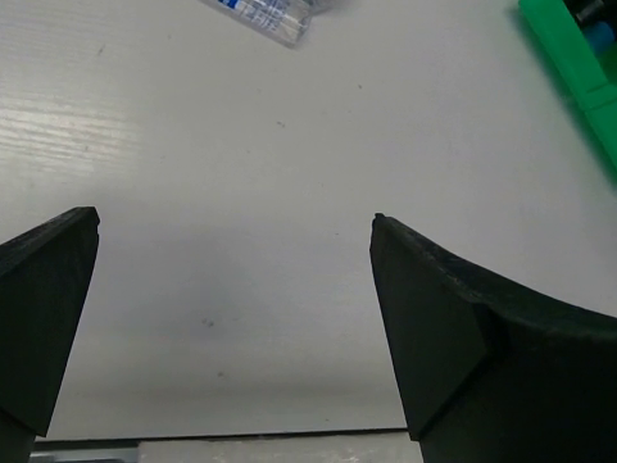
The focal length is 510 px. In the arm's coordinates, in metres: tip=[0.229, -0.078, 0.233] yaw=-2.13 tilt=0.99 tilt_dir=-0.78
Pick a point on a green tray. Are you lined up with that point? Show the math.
Green tray: at (615, 85)
Where the gripper would land if lowered straight down: (144, 208)
Gap right in the picture ≈ 0.395 m
Gap up in the picture ≈ 0.109 m
Picture right, in the arm's axes = (cos(yaw), sin(yaw)) = (cos(-2.13), sin(-2.13)) = (-0.531, -0.848)
Picture up, in the arm's axes = (-sin(yaw), cos(yaw)) = (0.848, -0.531)
Move = gap right * picture right + gap up * picture up = 0.395 * (-0.531, -0.848) + 0.109 * (0.848, -0.531) = (-0.117, -0.393) m
Goal = tip + move = (0.229, -0.078) + (-0.117, -0.393) = (0.112, -0.471) m
Length of the move = sqrt((-0.117)^2 + (-0.393)^2) = 0.410 m
Lined up (within 0.02 m)? 0.410 >= 0.02, so no
